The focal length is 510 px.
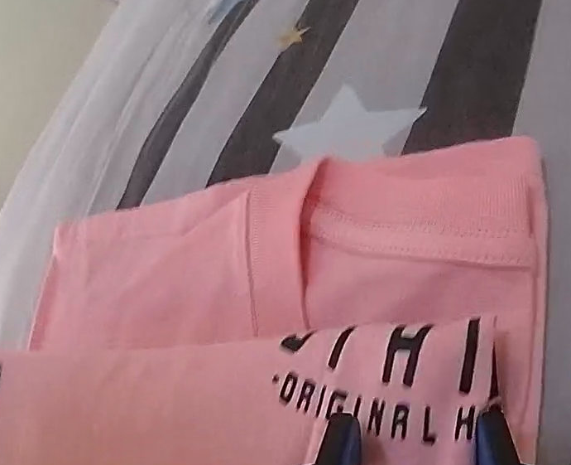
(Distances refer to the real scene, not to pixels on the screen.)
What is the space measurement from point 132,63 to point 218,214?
27.5cm

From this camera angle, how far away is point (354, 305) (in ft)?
0.540

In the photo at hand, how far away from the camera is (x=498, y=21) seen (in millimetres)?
199

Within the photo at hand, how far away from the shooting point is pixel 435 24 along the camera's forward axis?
0.722 feet

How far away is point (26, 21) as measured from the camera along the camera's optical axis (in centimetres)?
159.2

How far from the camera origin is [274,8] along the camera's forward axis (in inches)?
12.50

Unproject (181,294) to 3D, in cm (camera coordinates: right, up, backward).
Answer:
(-4.5, -2.5, -21.5)

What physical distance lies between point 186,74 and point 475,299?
27.0 centimetres

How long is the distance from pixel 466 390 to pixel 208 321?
0.111 meters

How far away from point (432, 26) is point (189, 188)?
14.5cm

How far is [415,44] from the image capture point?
22.1 cm

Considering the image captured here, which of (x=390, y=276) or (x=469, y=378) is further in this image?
(x=390, y=276)

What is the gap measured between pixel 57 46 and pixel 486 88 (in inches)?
74.98

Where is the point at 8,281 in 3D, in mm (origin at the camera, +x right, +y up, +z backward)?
(-241, -33, -395)

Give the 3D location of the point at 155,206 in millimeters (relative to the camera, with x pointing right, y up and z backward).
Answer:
(-67, 14, -260)

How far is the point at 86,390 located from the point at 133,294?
0.175 feet

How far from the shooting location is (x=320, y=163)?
198mm

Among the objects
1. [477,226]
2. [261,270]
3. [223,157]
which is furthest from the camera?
[223,157]

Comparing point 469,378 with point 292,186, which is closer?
point 469,378

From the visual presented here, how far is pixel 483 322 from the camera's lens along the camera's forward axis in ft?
0.418

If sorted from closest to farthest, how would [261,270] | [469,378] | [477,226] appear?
1. [469,378]
2. [477,226]
3. [261,270]

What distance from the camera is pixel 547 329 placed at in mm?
131

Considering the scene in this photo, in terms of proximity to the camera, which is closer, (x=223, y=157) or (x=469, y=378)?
(x=469, y=378)
